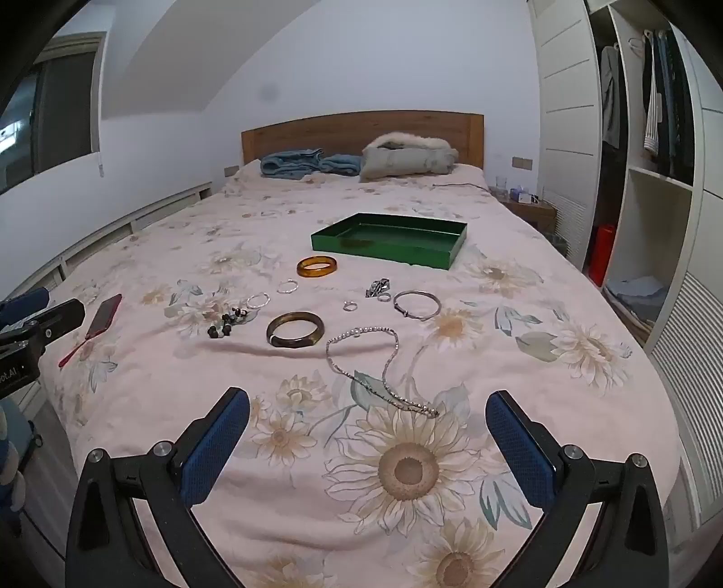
Operator: Find the distance between point (292, 168) and the camera. I need it in centimetres. Format: JSON
Robot: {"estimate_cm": 160}
Operator: Now determine: point (237, 188) or point (480, 226), which is farther from the camera? Format: JSON
Robot: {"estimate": "point (237, 188)"}
Operator: How much distance separates the camera from point (518, 133), in centimetres? Format: JSON
Robot: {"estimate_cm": 153}
Operator: Is point (535, 139) less than 90 cm from the camera? Format: JSON
Robot: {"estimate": false}
